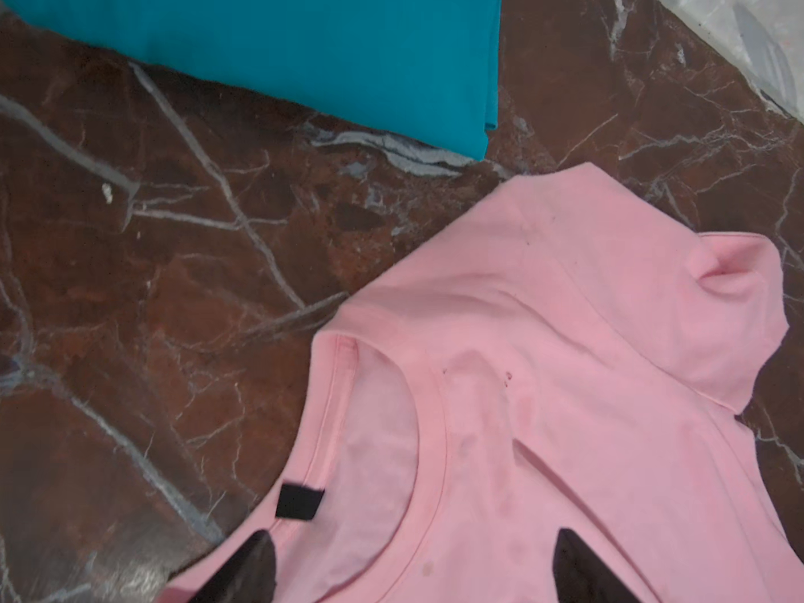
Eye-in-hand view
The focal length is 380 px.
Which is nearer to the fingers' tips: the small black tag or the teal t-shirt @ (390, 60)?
The small black tag.
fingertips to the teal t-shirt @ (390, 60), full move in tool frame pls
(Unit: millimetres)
Left 9 millimeters; up 116 millimeters; forward 167 millimeters.
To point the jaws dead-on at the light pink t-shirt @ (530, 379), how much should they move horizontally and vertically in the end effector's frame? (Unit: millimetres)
Right 74 millimeters; down 40 millimeters.
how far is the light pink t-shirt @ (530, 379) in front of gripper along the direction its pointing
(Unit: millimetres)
Approximately 134 millimeters.
